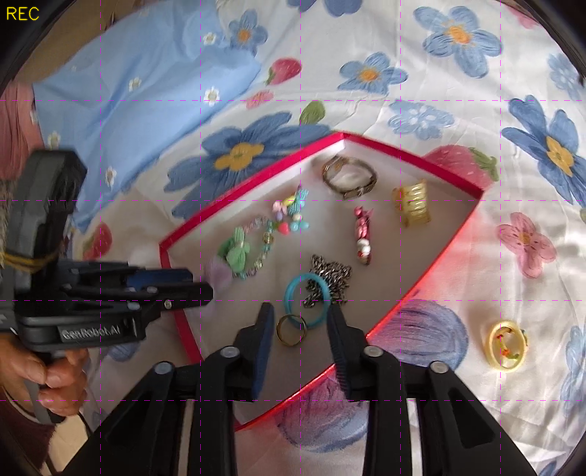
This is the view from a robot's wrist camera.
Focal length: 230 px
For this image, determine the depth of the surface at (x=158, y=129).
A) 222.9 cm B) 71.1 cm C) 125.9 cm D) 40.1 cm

D) 40.1 cm

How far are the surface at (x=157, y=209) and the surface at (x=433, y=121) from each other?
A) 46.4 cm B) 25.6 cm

A) 46.4 cm

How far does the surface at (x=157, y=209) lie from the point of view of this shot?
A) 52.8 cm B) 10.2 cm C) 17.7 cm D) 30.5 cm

D) 30.5 cm

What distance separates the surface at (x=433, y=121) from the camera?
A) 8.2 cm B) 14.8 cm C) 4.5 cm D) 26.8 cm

D) 26.8 cm

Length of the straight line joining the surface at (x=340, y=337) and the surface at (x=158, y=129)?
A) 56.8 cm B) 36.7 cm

A) 56.8 cm

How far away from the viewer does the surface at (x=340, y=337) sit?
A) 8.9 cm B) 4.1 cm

A) 8.9 cm

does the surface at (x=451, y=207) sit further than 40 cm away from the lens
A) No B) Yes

A) No

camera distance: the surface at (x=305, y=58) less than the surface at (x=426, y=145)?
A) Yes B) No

B) No

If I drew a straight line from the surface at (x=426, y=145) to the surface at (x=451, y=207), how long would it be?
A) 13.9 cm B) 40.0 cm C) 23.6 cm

A) 13.9 cm

